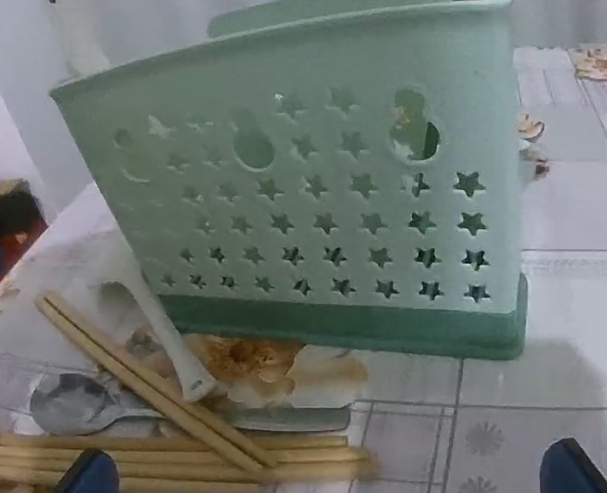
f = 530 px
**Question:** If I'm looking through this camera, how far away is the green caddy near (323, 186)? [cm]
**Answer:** 19.0

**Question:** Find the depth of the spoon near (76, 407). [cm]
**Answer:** 24.7

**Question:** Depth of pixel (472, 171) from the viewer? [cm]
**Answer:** 16.2

